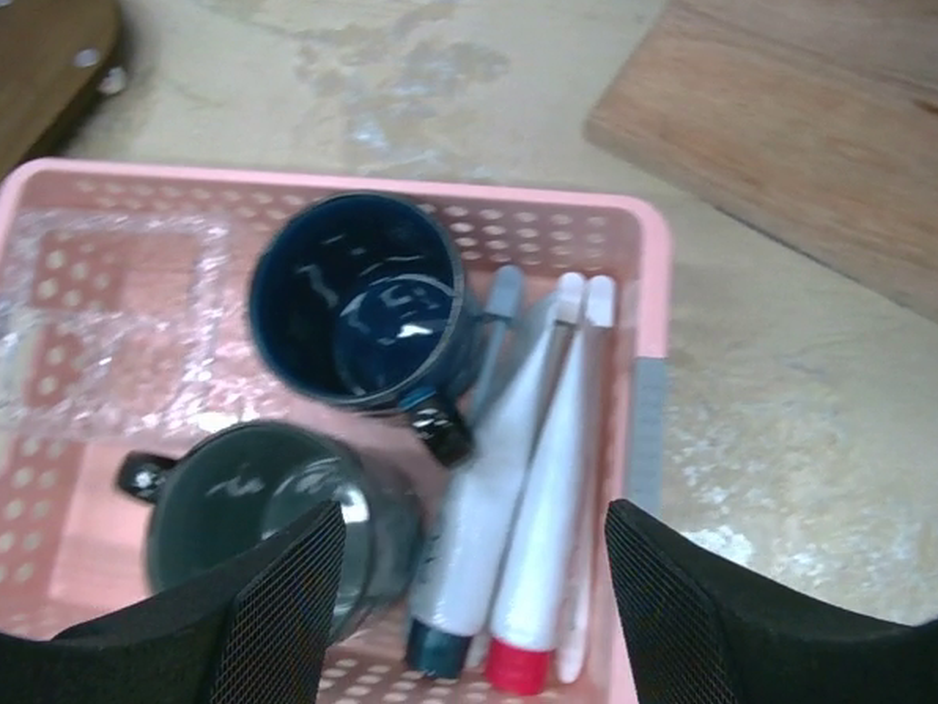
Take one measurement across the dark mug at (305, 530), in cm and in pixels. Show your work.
True size: about 12.5 cm
Endpoints: (116, 478), (414, 560)
Apparent size = sqrt((414 - 116)^2 + (560 - 478)^2) = 309 px
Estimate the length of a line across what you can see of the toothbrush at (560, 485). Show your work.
True size: about 2.4 cm
Endpoints: (527, 478), (582, 491)
Apparent size = sqrt((582 - 527)^2 + (491 - 478)^2) = 57 px
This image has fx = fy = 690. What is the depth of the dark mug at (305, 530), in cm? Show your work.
Depth = focal length * true size / apparent size = 690 * 12.5 / 309 = 27.9 cm
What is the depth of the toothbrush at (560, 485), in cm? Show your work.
Depth = focal length * true size / apparent size = 690 * 2.4 / 57 = 29.1 cm
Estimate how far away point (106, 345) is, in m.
0.282
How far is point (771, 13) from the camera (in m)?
0.366
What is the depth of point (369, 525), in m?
0.243
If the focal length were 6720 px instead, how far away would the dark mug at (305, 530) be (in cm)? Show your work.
Depth = focal length * true size / apparent size = 6720 * 12.5 / 309 = 271.8 cm
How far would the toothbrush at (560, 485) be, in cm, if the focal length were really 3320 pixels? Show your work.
Depth = focal length * true size / apparent size = 3320 * 2.4 / 57 = 139.8 cm
